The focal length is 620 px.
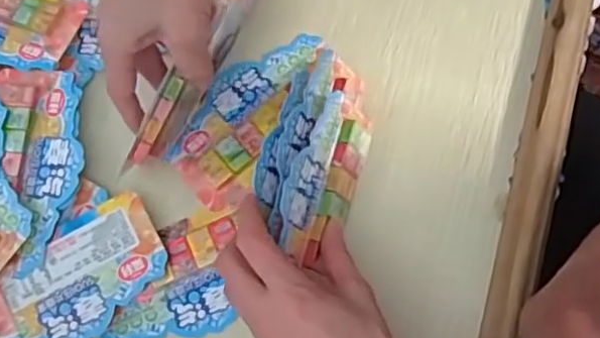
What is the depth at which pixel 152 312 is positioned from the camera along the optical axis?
0.422 m

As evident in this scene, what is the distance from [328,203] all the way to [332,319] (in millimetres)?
92

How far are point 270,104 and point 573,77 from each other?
0.208 metres

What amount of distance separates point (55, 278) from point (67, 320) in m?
0.029

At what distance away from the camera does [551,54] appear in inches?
17.59

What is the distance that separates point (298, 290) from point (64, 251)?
18.2cm

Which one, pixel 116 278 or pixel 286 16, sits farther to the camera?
pixel 286 16

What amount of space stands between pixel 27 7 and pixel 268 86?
18.9 cm

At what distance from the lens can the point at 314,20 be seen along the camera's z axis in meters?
0.473

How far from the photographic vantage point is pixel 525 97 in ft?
1.504

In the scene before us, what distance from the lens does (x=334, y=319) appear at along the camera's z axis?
0.333 m

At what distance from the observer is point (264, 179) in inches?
15.01

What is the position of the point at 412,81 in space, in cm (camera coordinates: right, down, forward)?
(8.2, -6.4, 46.2)

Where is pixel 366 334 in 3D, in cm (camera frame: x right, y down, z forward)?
(3.5, 8.8, 33.5)

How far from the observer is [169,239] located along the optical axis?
0.431 meters

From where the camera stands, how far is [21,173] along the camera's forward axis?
426 mm

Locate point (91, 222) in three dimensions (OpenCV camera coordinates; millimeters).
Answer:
(-145, 37, 422)

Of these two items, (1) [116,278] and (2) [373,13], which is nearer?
(1) [116,278]

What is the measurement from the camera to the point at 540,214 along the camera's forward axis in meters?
0.420

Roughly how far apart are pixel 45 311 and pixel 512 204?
32.0 centimetres

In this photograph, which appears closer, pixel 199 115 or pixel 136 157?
pixel 136 157

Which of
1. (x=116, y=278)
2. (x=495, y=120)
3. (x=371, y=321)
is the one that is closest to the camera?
(x=371, y=321)

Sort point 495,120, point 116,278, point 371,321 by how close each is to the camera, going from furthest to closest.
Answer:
point 495,120
point 116,278
point 371,321
